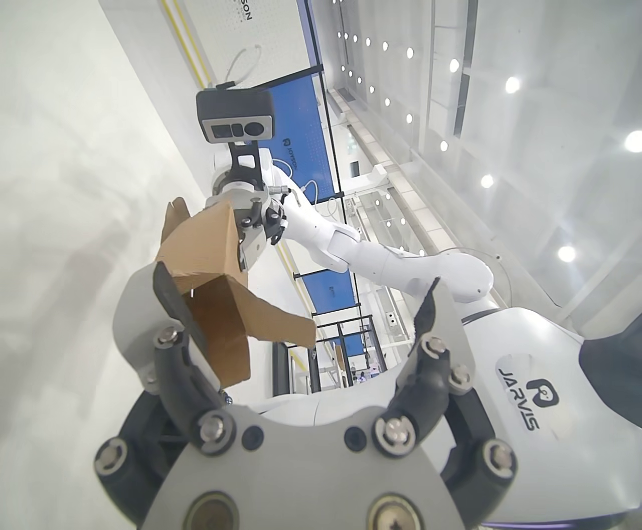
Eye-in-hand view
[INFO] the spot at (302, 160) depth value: 2.913 m
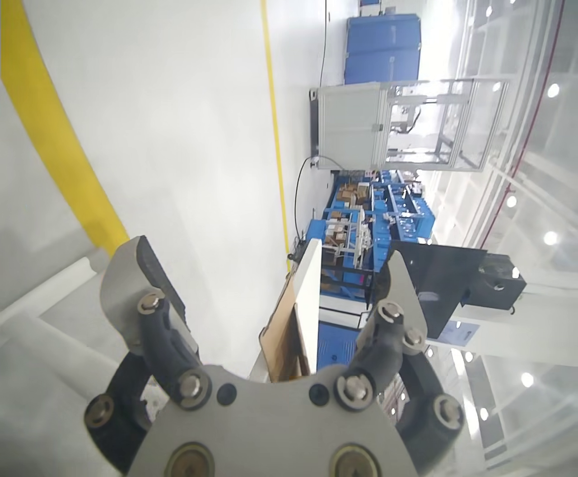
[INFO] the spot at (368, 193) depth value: 5.557 m
